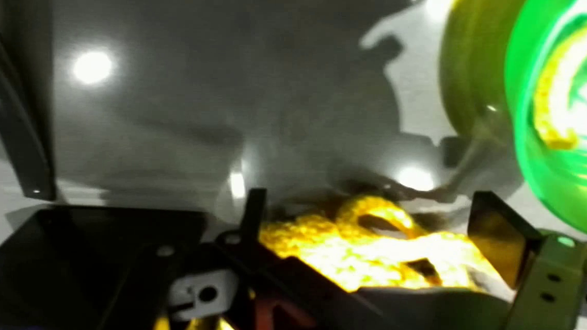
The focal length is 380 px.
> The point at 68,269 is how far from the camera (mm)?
173
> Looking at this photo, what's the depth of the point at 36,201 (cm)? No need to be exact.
22
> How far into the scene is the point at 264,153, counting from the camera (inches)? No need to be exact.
7
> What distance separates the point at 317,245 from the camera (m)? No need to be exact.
0.18
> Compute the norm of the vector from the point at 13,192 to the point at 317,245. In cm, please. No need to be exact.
17
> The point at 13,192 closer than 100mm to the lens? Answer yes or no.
no
